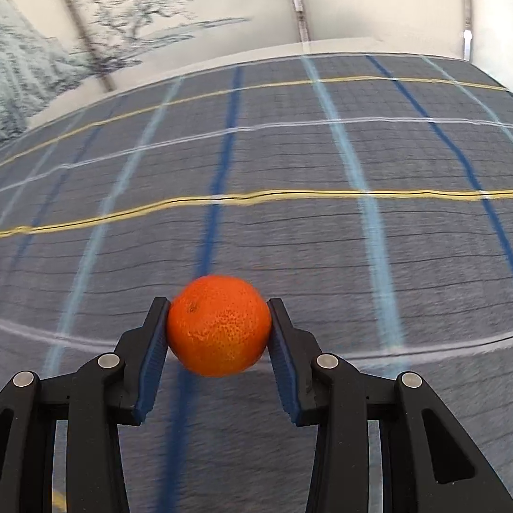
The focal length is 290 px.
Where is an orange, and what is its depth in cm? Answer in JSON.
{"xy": [219, 319], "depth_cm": 9.4}
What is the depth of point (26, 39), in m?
0.506
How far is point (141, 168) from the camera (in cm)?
28.0
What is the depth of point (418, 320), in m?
0.119
